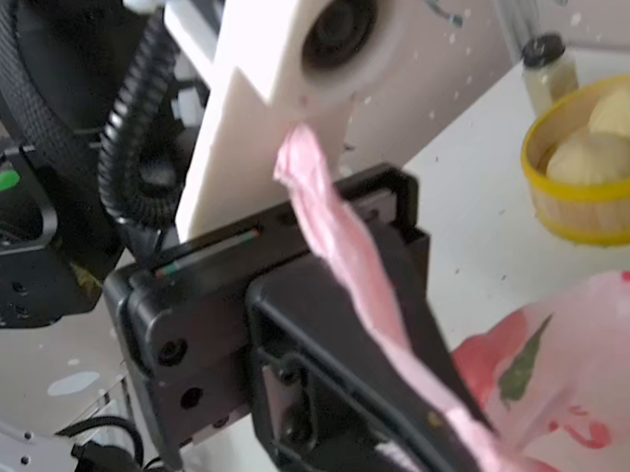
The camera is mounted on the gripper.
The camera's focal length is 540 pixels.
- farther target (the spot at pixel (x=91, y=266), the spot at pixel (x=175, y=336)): spot at pixel (x=91, y=266)
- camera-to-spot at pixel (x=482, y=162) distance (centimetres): 69
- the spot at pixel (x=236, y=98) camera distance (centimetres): 12
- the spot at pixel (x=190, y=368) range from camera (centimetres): 14
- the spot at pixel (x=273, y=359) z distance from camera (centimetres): 14
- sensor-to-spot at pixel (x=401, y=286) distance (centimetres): 14
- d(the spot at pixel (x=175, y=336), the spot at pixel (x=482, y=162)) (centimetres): 62
